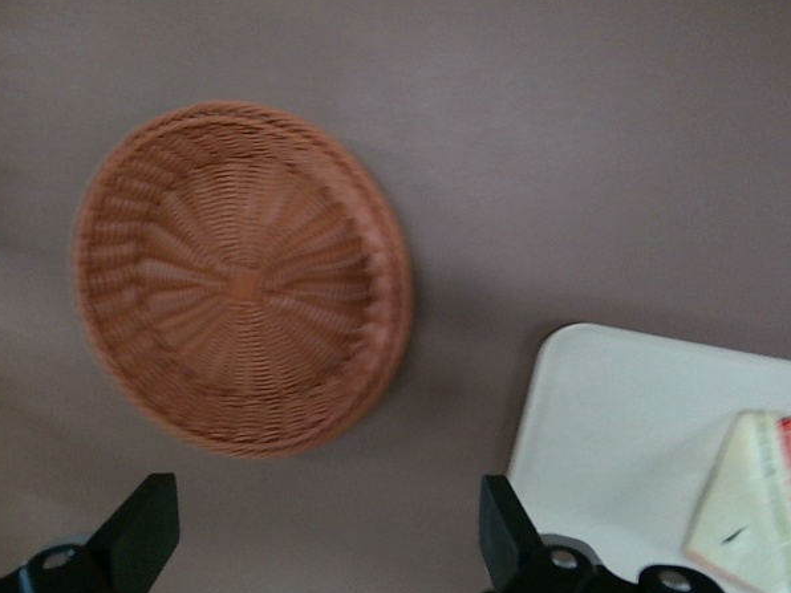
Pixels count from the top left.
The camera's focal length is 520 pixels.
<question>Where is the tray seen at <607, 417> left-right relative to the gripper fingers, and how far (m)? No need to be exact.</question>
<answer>0.22 m to the right</answer>
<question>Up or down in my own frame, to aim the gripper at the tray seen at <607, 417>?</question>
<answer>down</answer>
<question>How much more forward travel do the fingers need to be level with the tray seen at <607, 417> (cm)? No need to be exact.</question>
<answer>about 27 cm</answer>
